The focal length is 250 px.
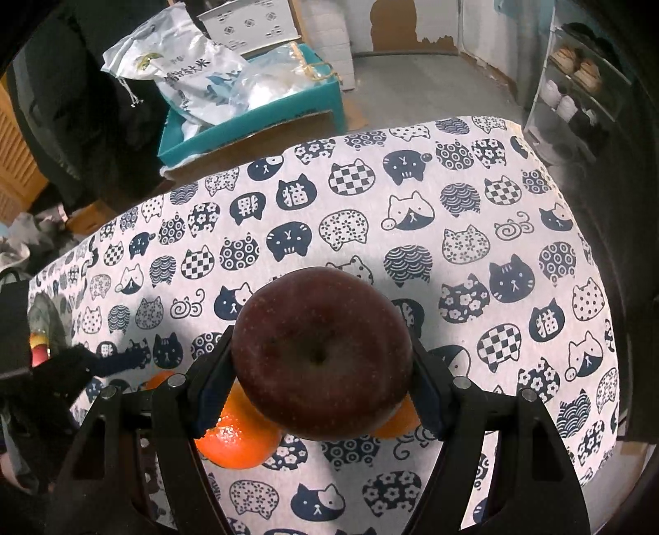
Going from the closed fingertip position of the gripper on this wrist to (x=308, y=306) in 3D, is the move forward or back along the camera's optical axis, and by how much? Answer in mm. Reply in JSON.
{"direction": "back", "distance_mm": 45}

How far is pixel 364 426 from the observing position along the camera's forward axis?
0.242 feet

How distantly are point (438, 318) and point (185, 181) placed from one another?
19.11 inches

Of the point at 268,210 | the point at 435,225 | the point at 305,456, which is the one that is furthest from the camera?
the point at 268,210

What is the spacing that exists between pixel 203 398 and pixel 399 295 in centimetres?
15.4

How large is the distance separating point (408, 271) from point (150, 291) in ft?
0.839

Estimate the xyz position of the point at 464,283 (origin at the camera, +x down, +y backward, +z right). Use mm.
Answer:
(13, -172, 112)

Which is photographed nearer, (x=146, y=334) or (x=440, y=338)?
(x=440, y=338)

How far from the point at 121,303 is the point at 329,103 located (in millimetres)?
432

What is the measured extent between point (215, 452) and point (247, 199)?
0.219 metres

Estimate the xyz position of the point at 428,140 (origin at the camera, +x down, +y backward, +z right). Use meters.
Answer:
(-0.122, -0.210, 0.106)

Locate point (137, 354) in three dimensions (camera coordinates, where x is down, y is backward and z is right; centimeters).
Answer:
(9.2, -20.3, -18.9)

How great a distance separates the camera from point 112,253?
253mm

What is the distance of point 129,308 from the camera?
22.4cm

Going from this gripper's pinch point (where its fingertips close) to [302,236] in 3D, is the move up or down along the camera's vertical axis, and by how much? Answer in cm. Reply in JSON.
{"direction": "up", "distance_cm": 6.3}

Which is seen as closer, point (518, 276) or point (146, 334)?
point (518, 276)

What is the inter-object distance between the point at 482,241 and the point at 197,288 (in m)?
0.259

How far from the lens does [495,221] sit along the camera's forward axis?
17.9 cm

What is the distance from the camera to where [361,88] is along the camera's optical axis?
3.012 feet

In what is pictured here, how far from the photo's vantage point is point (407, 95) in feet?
2.803

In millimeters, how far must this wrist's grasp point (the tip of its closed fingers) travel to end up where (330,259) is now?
91

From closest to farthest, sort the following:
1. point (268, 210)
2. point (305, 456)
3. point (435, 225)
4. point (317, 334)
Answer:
point (317, 334), point (305, 456), point (435, 225), point (268, 210)

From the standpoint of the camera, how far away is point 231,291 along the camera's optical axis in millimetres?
216

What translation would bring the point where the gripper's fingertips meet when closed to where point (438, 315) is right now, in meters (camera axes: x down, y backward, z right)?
(0.001, -0.044, 0.089)

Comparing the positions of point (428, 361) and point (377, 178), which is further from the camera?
point (377, 178)

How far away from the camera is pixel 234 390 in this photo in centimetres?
14.1

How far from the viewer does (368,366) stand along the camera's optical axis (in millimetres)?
76
